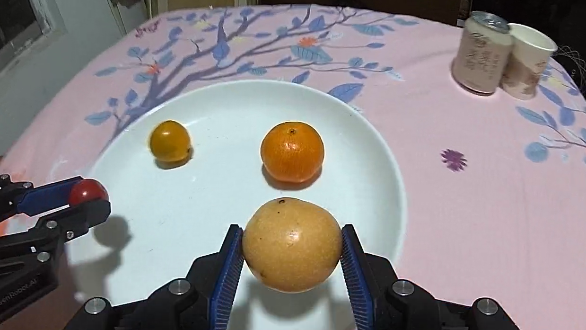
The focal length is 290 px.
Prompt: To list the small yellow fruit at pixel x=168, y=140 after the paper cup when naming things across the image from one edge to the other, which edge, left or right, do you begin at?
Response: Right

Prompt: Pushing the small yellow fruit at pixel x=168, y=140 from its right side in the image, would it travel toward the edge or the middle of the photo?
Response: The edge

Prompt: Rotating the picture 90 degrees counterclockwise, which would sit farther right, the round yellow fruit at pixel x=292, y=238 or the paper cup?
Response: The round yellow fruit

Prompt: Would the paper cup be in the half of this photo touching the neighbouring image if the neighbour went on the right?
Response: Yes

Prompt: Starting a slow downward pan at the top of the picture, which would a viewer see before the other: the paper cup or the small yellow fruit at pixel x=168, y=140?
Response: The paper cup

